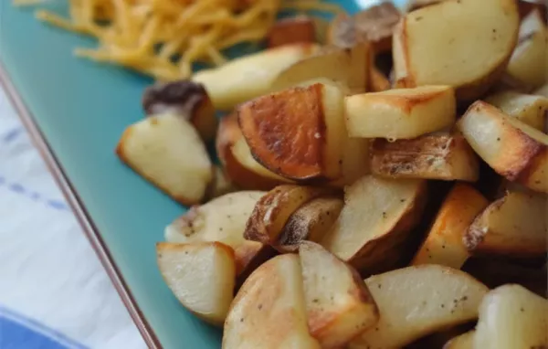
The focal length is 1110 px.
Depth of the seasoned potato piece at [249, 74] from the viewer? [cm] 35.4 cm or so.
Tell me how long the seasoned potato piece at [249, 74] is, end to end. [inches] Around 1.5 in long.
